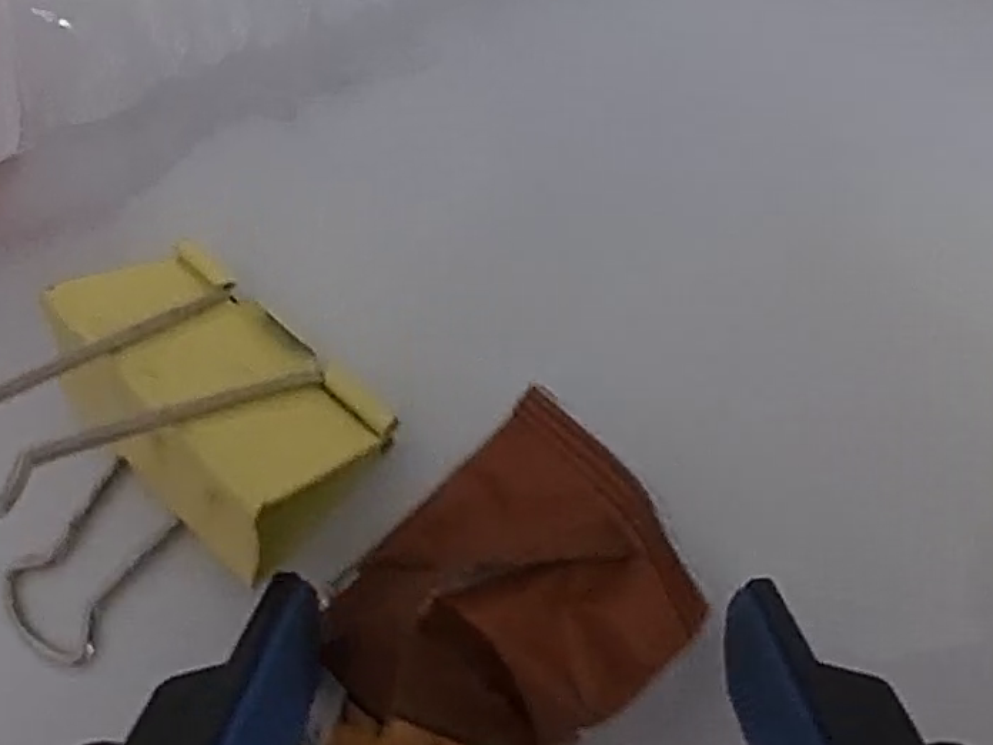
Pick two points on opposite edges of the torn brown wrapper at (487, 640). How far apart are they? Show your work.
True span ≈ 3.7 cm
Edges: (384, 539), (579, 731)
Span in the image = √((579 − 384)² + (731 − 539)²) = 274 px
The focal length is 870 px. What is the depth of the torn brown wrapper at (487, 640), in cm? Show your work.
Depth = focal length × true span ÷ span in the image = 870 × 3.7 ÷ 274 = 11.7 cm
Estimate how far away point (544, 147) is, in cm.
15.1
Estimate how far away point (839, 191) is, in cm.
14.9
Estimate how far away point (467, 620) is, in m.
0.109
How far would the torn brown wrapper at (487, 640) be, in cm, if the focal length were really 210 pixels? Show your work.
Depth = focal length × true span ÷ span in the image = 210 × 3.7 ÷ 274 = 2.8 cm
